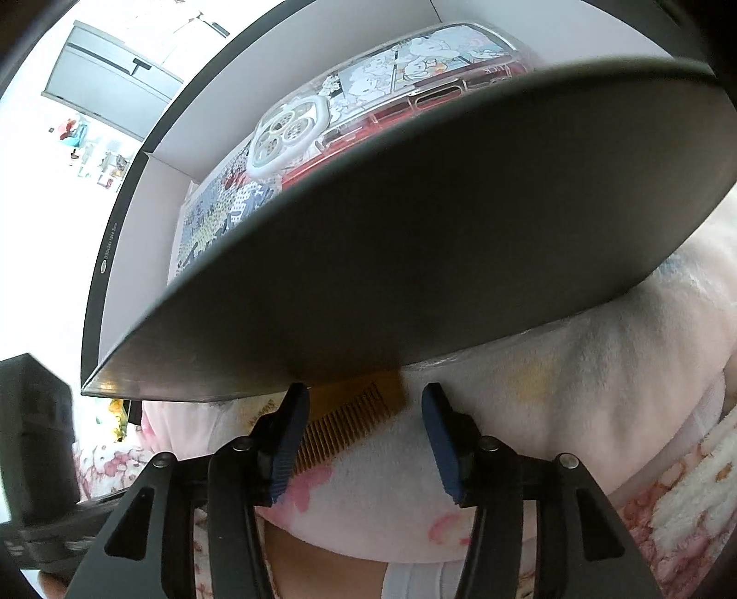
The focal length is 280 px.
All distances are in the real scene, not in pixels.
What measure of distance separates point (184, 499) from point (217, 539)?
2.3cm

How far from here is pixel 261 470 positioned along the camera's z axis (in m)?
0.070

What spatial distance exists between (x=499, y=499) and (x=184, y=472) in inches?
3.50

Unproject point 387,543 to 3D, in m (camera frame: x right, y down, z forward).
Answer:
(0.012, 0.113, 0.107)

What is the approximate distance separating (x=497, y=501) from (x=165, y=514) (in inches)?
3.29

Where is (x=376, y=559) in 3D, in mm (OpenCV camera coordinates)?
(6, 125, 106)

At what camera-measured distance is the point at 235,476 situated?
6.2cm

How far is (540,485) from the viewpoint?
62mm

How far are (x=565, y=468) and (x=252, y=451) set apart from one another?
0.095m

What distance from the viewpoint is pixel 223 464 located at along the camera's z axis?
0.066 metres

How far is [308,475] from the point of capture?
14.2cm

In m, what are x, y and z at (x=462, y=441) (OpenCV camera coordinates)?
(0.031, 0.040, 0.080)

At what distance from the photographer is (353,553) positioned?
11.4 cm

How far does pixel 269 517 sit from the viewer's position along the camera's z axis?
0.476 feet

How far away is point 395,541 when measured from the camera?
4.17 inches

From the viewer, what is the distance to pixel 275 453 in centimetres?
7.6
